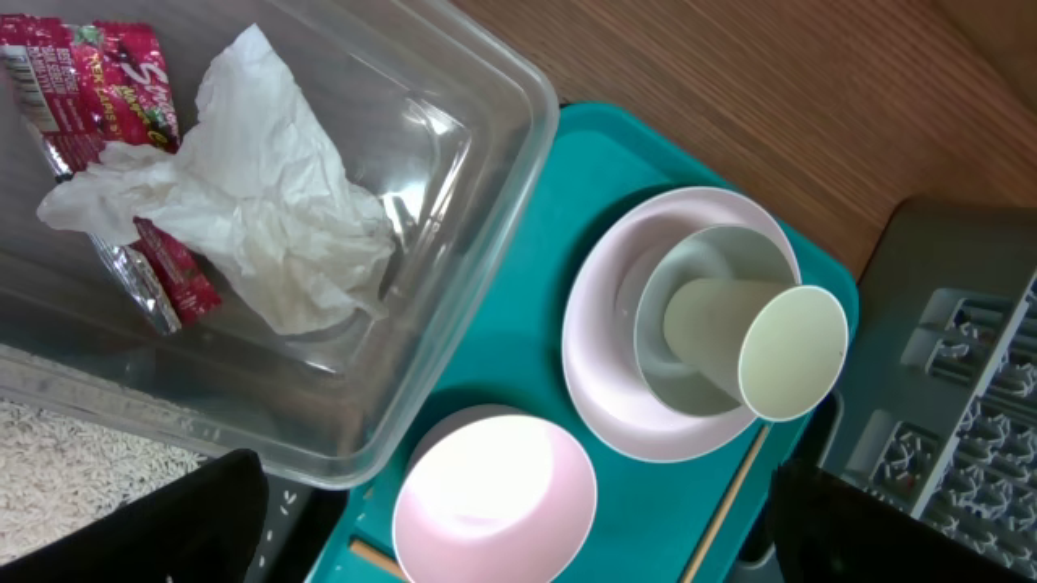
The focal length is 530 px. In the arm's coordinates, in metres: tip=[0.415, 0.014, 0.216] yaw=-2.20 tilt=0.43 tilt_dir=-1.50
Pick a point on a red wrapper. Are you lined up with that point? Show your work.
Red wrapper: at (88, 70)
Going straight down, the gripper lands at: (390, 284)
Offset right in the image: about -0.122 m
Offset up in the image: about 0.101 m
Image right, in the arm's axes = (cos(yaw), sin(yaw)) = (cos(-2.20), sin(-2.20)) = (-0.589, -0.808)
Image up, in the arm's axes = (-sin(yaw), cos(yaw)) = (0.808, -0.589)
Move = offset right * image right + offset up * image up = -0.122 * (-0.589, -0.808) + 0.101 * (0.808, -0.589) = (0.153, 0.039) m
New position = tip + move = (0.415, 0.014) + (0.153, 0.039) = (0.568, 0.053) m
Length of the move = sqrt(0.153^2 + 0.039^2) = 0.158 m
Lined up (within 0.02 m)? 0.158 >= 0.02, so no
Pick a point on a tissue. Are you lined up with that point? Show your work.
Tissue: at (250, 195)
Going straight down, the gripper lands at: (390, 284)
Offset right in the image: about -0.064 m
Offset up in the image: about 0.051 m
Image right, in the arm's axes = (cos(yaw), sin(yaw)) = (cos(-2.20), sin(-2.20)) = (-0.589, -0.808)
Image up, in the arm's axes = (-sin(yaw), cos(yaw)) = (0.808, -0.589)
Move = offset right * image right + offset up * image up = -0.064 * (-0.589, -0.808) + 0.051 * (0.808, -0.589) = (0.079, 0.022) m
New position = tip + move = (0.415, 0.014) + (0.079, 0.022) = (0.494, 0.036) m
Length of the move = sqrt(0.079^2 + 0.022^2) = 0.082 m
Lined up (within 0.02 m)? 0.082 >= 0.02, so no
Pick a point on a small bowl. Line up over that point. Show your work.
Small bowl: at (498, 493)
Going straight down, the gripper lands at: (390, 284)
Offset right in the image: about 0.061 m
Offset up in the image: about -0.136 m
Image right, in the arm's axes = (cos(yaw), sin(yaw)) = (cos(-2.20), sin(-2.20)) = (-0.589, -0.808)
Image up, in the arm's axes = (-sin(yaw), cos(yaw)) = (0.808, -0.589)
Move = offset right * image right + offset up * image up = 0.061 * (-0.589, -0.808) + (-0.136) * (0.808, -0.589) = (-0.146, 0.031) m
New position = tip + move = (0.415, 0.014) + (-0.146, 0.031) = (0.269, 0.045) m
Length of the move = sqrt((-0.146)^2 + 0.031^2) = 0.149 m
Already lined up (within 0.02 m)? 0.149 >= 0.02, so no
